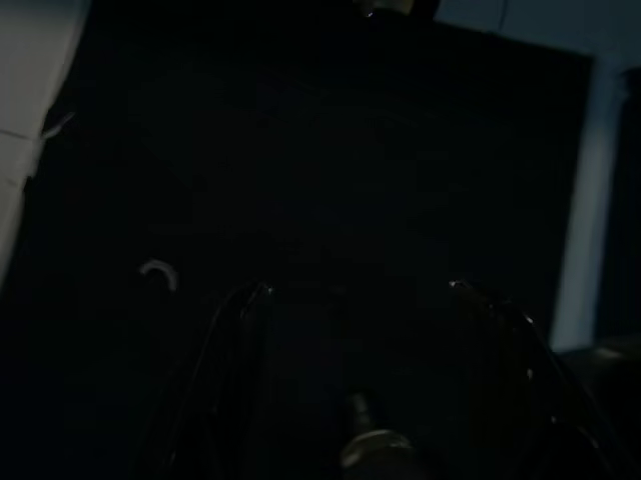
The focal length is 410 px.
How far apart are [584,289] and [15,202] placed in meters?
0.962

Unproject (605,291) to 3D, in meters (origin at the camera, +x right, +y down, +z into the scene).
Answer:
(0.459, 0.085, 0.662)

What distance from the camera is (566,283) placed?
0.665 metres

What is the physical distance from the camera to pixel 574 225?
2.248ft

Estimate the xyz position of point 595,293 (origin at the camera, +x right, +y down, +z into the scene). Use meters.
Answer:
(0.442, 0.088, 0.661)

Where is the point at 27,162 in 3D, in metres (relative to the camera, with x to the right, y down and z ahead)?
(-0.514, -0.133, 0.679)

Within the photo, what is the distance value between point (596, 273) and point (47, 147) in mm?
963

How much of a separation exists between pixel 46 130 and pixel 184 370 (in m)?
0.812

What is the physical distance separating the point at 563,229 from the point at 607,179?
0.130m

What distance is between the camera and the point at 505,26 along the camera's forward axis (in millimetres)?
759

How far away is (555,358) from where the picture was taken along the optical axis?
73 mm

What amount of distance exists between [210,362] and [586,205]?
0.784m

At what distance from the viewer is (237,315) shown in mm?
81

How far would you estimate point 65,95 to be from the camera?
0.715 meters

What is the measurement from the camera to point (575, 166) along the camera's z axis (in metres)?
0.710

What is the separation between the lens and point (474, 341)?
9.2 cm

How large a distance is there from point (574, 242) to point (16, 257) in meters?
0.926

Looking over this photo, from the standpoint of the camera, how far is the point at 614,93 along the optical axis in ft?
2.422
